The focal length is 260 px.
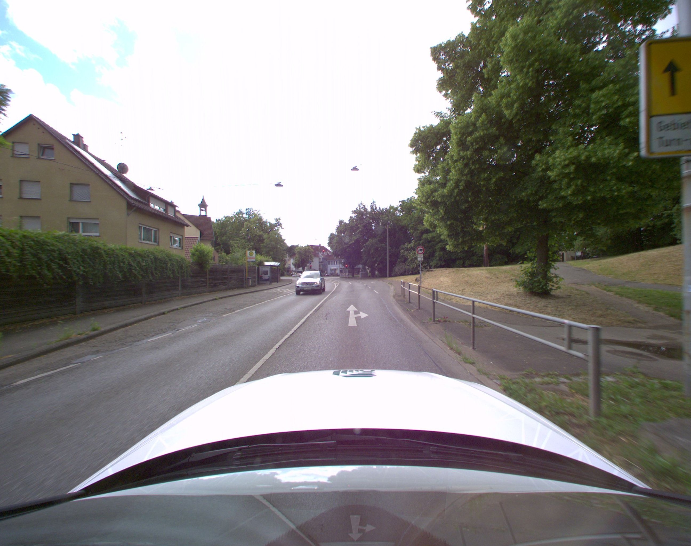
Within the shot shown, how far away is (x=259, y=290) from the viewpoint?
21775 mm

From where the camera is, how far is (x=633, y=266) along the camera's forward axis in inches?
643

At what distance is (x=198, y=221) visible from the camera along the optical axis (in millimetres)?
50158

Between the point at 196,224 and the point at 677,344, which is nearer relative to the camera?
the point at 677,344

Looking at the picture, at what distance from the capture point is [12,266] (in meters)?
6.65

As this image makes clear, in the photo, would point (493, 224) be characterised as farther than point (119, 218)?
No

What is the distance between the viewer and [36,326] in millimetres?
6772

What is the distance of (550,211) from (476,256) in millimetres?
32458

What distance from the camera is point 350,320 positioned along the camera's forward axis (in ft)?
26.9

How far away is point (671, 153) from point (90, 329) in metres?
10.7

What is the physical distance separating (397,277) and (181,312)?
3612 cm

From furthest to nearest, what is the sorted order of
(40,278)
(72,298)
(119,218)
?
1. (119,218)
2. (72,298)
3. (40,278)

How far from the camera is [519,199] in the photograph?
8981 millimetres

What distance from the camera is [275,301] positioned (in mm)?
14210

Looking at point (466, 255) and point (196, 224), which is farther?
point (196, 224)

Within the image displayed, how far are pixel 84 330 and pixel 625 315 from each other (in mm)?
14570

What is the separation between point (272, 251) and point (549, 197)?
38.2 meters

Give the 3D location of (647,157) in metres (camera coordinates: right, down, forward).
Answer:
(3.23, -1.23, 2.81)

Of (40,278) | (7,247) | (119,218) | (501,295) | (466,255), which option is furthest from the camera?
(466,255)

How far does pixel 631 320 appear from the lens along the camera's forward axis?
7224 mm

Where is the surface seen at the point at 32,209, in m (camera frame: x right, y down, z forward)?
(-22.77, -4.41, 18.53)

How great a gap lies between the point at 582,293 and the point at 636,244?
2238 centimetres

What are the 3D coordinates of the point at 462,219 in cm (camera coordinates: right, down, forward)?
(443, -204, 1020)
